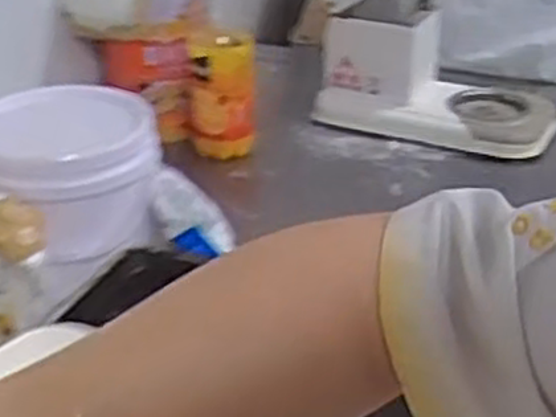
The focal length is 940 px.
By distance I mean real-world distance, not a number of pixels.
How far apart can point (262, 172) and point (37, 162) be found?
0.457 m

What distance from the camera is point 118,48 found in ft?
4.882

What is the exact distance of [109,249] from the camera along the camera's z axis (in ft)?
3.631

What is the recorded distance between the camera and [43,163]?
105.3 centimetres

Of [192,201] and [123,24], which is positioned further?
[123,24]

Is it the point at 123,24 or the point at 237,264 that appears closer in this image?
the point at 237,264

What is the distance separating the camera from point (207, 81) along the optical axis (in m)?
1.441

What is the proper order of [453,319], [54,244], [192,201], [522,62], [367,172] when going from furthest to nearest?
[522,62], [367,172], [192,201], [54,244], [453,319]

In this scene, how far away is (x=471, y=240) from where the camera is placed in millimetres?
344

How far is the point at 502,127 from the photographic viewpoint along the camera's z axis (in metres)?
1.483

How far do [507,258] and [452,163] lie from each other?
1.147 m

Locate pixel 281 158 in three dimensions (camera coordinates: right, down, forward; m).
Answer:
(0.006, -0.079, 1.483)

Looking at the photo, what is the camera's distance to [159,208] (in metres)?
1.142

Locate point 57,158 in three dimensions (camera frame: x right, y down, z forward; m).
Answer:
(-0.239, -0.055, 1.060)

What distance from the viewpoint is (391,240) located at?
1.175 ft

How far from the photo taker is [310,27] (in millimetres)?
2015

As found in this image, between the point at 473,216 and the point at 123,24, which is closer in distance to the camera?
the point at 473,216

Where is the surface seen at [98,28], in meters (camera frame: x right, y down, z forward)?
(-0.267, -0.271, 1.461)

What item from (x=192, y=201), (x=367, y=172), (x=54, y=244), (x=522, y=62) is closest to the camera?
(x=54, y=244)

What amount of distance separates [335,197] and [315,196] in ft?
0.096

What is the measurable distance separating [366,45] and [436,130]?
180mm

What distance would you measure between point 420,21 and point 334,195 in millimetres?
345

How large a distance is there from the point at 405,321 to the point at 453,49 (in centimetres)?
142.4
